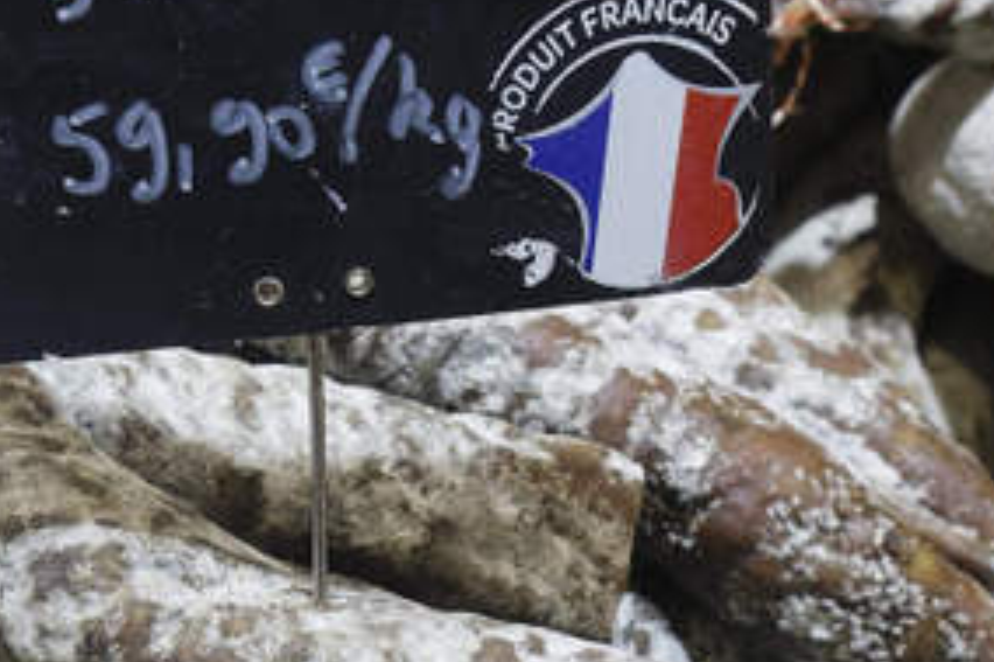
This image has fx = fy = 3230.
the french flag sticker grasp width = 2.6 cm
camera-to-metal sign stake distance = 36.1 cm
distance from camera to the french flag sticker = 35.1 cm
